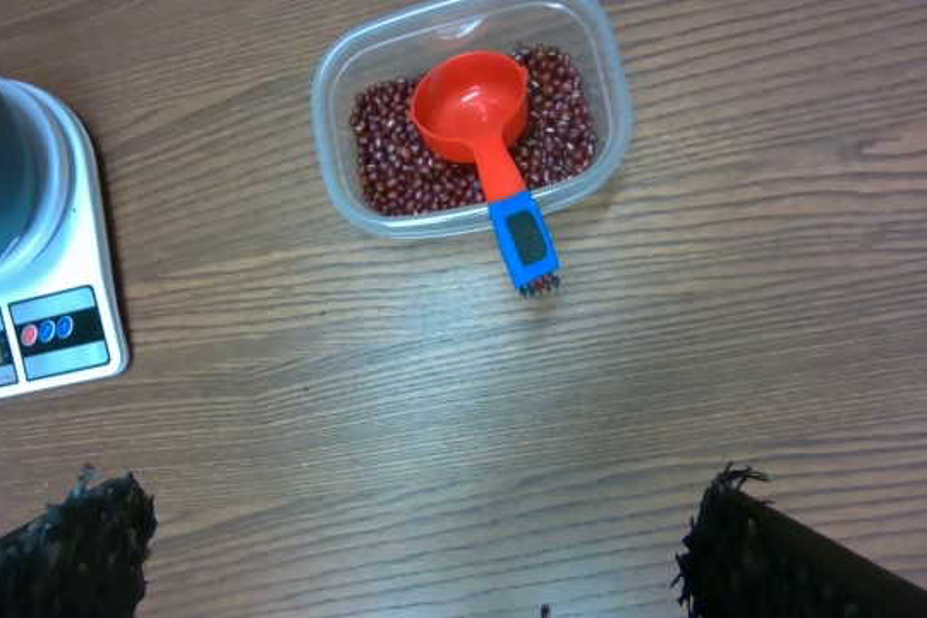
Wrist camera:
<question>I need the offset from my fingertips to the scoop located at <469, 105> along my own left/right, up/down and forward/back axes.
A: left 2.3 cm; down 4.3 cm; forward 27.8 cm B: right 2.3 cm; down 4.3 cm; forward 27.8 cm C: right 2.3 cm; up 4.3 cm; forward 27.8 cm D: left 2.3 cm; up 4.3 cm; forward 27.8 cm</question>
<answer>C: right 2.3 cm; up 4.3 cm; forward 27.8 cm</answer>
<question>How should I move — left/right, up/down — so the gripper aims at the bowl located at <411, 40>?
A: left 1.1 cm; up 7.8 cm B: left 1.1 cm; down 7.8 cm</question>
<answer>A: left 1.1 cm; up 7.8 cm</answer>
<question>Does the TCP fall short of the bowl located at <411, 40> after 20 cm along its heading?
A: Yes B: No</question>
<answer>A: Yes</answer>
